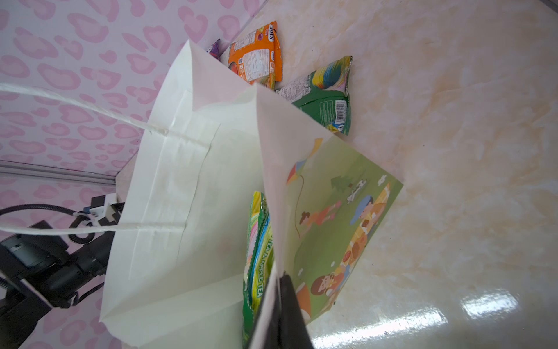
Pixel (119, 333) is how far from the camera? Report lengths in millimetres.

149 millimetres.

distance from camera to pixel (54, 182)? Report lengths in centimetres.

71.5 centimetres.

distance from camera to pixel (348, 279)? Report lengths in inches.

11.7 inches.

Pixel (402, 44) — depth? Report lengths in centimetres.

30.4 centimetres.

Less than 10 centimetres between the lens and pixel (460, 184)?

No.

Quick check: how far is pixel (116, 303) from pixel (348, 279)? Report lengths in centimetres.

28.1 centimetres.

